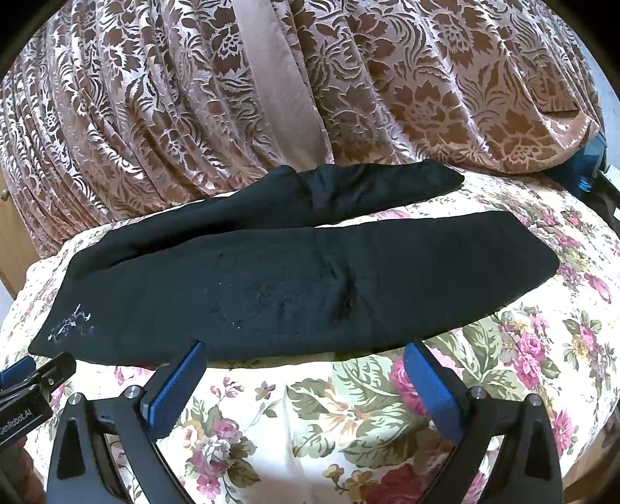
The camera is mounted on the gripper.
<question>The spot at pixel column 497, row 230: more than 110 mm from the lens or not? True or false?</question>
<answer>True.</answer>
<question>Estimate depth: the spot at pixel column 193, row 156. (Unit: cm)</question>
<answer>About 46 cm from the camera.</answer>
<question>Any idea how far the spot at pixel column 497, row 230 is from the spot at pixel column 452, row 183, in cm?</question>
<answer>I get 17 cm.</answer>
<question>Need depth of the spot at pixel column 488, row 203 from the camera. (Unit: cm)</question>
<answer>Somewhere near 32 cm.</answer>
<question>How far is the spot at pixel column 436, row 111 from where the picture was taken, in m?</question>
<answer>0.38 m.</answer>
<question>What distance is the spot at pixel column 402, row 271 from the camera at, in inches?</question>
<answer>Roughly 9 in.</answer>
